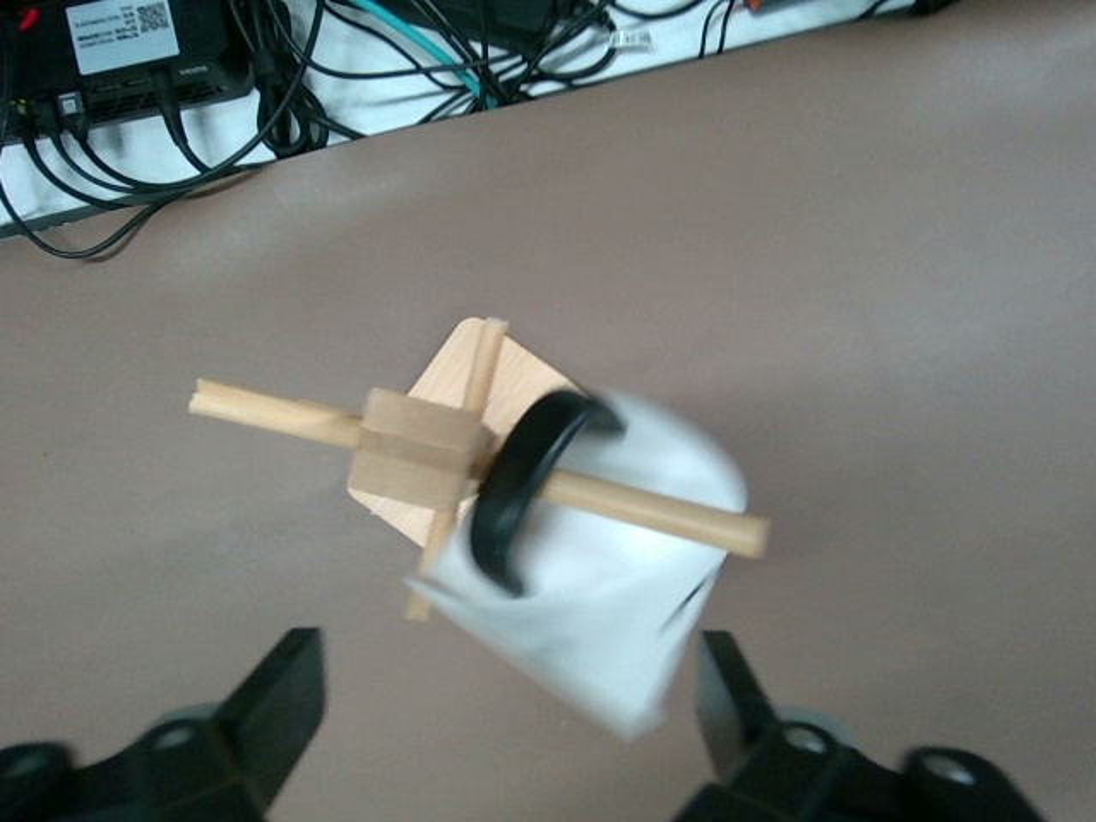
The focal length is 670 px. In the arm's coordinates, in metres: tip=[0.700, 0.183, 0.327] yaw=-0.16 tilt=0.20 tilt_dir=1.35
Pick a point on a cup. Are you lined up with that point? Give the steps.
Cup: pixel (601, 600)
Spot straight below the gripper: (520, 626)
Offset right in the image: about 0.026 m
Offset up in the image: about 0.009 m
Image right, in the arm's axes = (cos(yaw), sin(yaw)) = (cos(-0.16), sin(-0.16)) = (0.987, -0.159)
Image up, in the arm's axes = (-sin(yaw), cos(yaw)) = (0.159, 0.987)
Move = offset right * image right + offset up * image up = 0.026 * (0.987, -0.159) + 0.009 * (0.159, 0.987) = (0.027, 0.005) m
New position = tip + move = (0.700, 0.183) + (0.027, 0.005) = (0.727, 0.188) m
Distance to move = sqrt(0.027^2 + 0.005^2) = 0.027 m
Lined up (within 0.02 m)? 0.027 >= 0.02, so no
